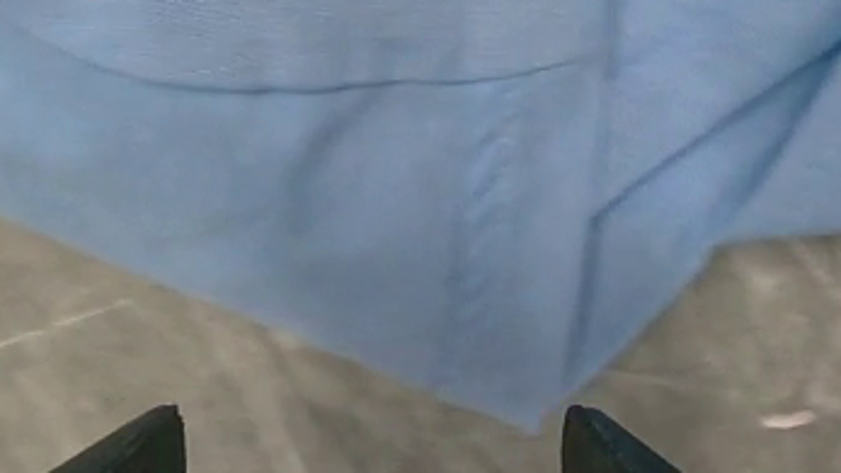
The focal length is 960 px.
the garment at pixel 410,44 offset left or right:
0.6cm to the right
the garment at pixel 410,44 observed depth:
13.1cm
